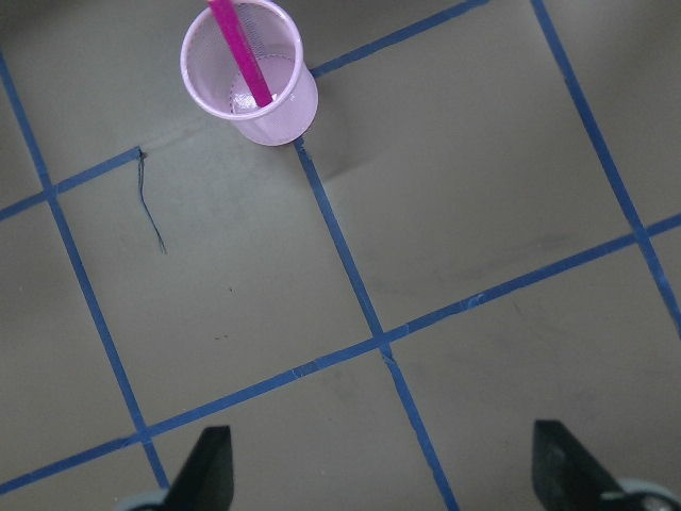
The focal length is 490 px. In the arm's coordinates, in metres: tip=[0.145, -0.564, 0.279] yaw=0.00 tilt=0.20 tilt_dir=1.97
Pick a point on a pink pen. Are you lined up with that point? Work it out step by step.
Pink pen: at (239, 45)
Spot straight below the gripper: (382, 343)
Offset right in the image: about -0.095 m
Offset up in the image: about 0.223 m
Image right, in the arm's axes = (cos(yaw), sin(yaw)) = (cos(0.00), sin(0.00)) = (1.000, 0.000)
Image up, in the arm's axes = (-sin(yaw), cos(yaw)) = (0.000, 1.000)
Move = offset right * image right + offset up * image up = -0.095 * (1.000, 0.000) + 0.223 * (0.000, 1.000) = (-0.095, 0.223) m
Goal = tip + move = (0.145, -0.564) + (-0.095, 0.223) = (0.050, -0.341) m
Length of the move = sqrt((-0.095)^2 + 0.223^2) = 0.242 m
Lined up (within 0.02 m)? 0.242 >= 0.02, so no
